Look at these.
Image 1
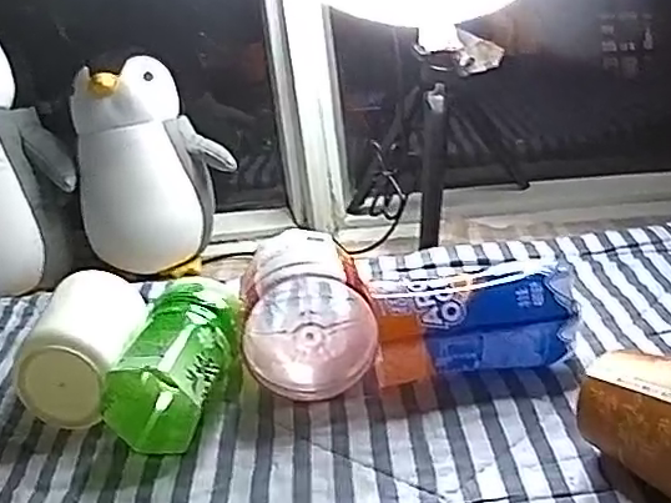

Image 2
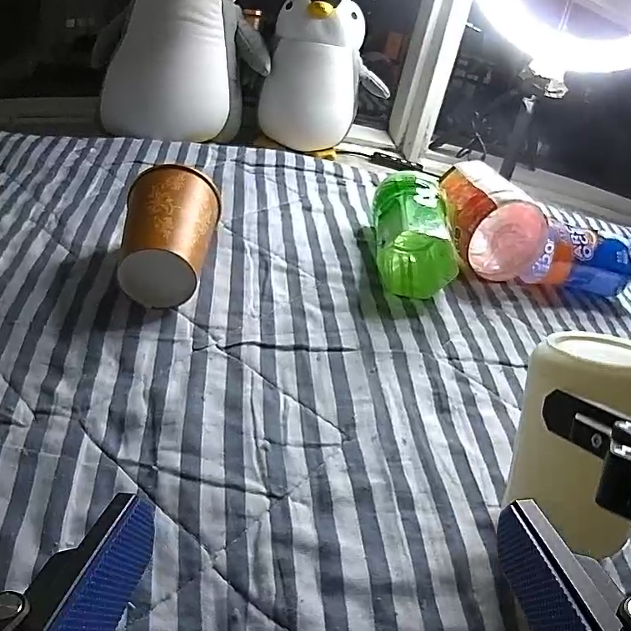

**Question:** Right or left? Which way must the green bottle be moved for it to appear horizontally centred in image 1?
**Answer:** right

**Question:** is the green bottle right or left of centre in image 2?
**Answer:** right

